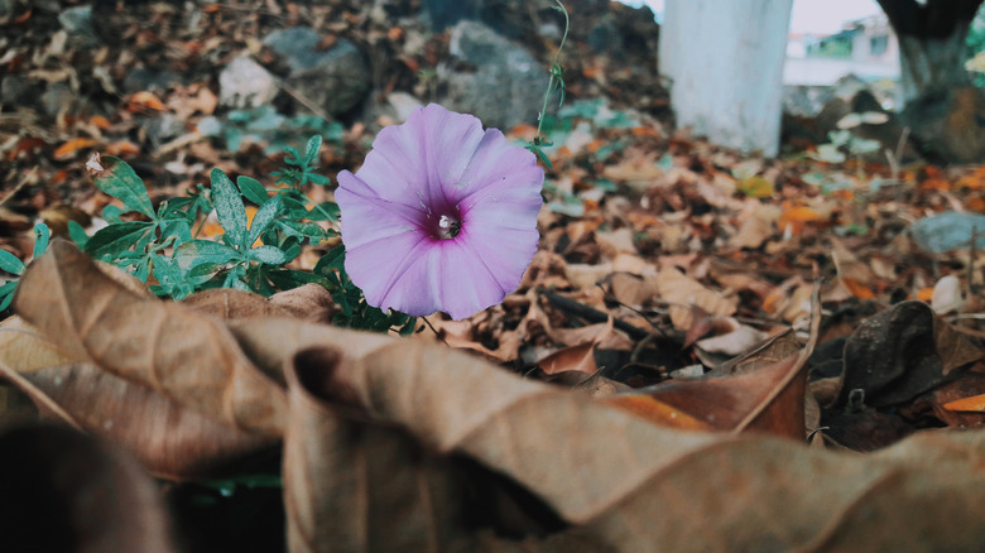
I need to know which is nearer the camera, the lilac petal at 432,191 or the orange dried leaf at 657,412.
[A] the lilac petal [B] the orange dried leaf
B
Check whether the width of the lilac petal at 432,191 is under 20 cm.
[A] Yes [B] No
A
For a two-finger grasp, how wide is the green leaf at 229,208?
1.1 cm.
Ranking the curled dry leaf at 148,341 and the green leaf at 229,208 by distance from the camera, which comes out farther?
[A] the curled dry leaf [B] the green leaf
B
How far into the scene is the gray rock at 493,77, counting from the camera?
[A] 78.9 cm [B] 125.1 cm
B
